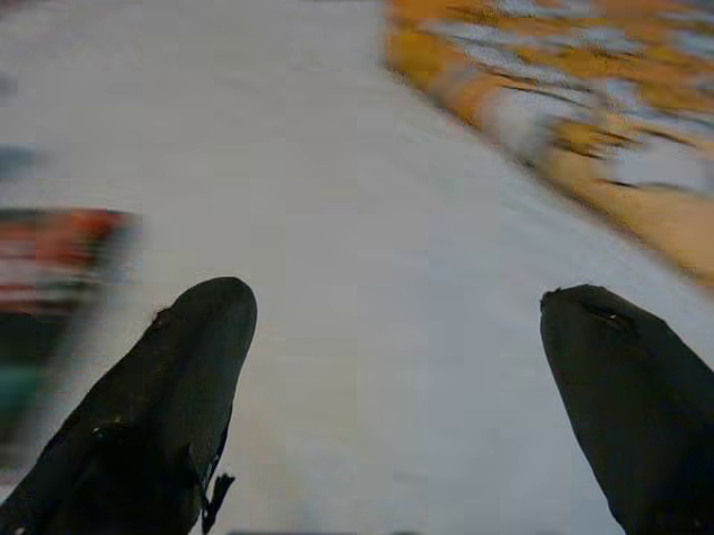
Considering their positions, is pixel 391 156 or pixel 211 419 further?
pixel 391 156

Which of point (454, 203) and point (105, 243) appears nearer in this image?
point (105, 243)

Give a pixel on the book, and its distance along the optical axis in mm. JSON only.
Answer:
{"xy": [51, 290], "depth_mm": 302}

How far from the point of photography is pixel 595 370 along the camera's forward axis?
8.0cm

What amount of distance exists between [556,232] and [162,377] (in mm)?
426

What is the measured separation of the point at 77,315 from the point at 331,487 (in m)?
0.196

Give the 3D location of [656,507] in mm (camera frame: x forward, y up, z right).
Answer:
(65, -35, 43)

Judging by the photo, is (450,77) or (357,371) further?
(450,77)

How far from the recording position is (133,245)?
0.354 meters

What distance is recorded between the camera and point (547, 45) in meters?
0.837

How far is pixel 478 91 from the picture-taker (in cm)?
59.0

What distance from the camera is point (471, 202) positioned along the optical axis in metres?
0.455

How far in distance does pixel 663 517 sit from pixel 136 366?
0.079 metres

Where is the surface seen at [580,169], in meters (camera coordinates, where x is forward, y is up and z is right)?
(0.472, 0.101, 0.230)

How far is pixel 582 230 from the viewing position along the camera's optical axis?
435 mm

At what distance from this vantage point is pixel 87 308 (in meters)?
0.299

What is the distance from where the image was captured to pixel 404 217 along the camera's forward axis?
425 millimetres

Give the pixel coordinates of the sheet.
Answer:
[368,279]

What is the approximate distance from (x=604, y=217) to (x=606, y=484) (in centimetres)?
43.4
